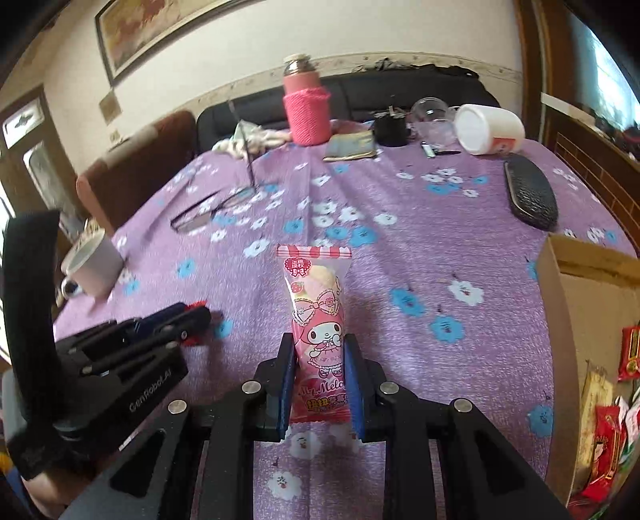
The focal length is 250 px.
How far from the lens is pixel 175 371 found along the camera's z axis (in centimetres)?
10.4

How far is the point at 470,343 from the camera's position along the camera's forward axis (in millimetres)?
131

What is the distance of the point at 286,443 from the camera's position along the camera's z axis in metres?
0.117

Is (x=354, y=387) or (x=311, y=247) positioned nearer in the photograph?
(x=354, y=387)

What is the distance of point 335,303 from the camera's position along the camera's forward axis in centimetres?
11.9

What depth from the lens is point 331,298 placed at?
0.391ft

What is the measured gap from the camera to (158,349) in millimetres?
107

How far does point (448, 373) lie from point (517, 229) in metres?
0.175

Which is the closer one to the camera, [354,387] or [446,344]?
[354,387]

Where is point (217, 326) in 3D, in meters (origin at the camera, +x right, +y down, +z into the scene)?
(-0.079, 0.040, 0.183)

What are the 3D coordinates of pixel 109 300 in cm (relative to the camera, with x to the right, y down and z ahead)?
(-26.0, 3.0, 22.8)

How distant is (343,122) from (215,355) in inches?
19.47

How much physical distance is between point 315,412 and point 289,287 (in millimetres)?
62

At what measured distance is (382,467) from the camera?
0.318ft

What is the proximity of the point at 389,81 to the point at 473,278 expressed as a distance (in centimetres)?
133.8

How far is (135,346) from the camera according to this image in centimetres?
10.6

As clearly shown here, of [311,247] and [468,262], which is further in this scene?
[468,262]
